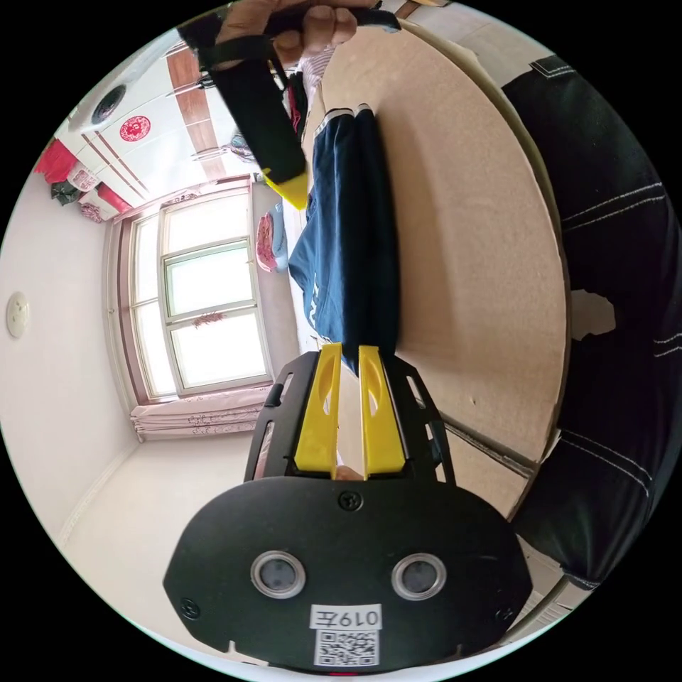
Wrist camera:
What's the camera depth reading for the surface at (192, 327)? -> 9.8 ft.
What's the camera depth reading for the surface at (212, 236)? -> 9.3 ft.
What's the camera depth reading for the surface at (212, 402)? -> 9.4 ft.
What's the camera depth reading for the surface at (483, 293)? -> 0.4 ft.
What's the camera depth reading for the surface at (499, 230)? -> 0.3 ft.
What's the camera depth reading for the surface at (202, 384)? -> 10.3 ft.
